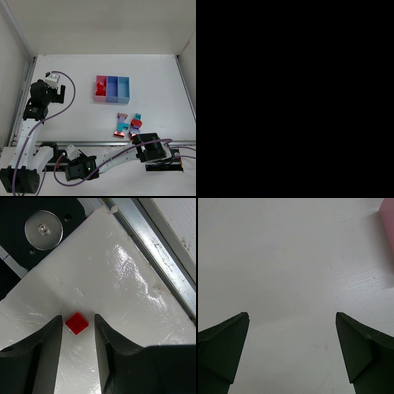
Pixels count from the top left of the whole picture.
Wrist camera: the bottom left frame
the round metal disc seen at 43,224 aperture needed: 0.03 m
the aluminium rail seen at 157,251 z-depth: 0.17 m
the black base plate seen at 14,239 depth from viewpoint: 0.13 m
more distant of the round metal disc seen at 43,224 / the glossy white ledge seen at 116,292: the glossy white ledge
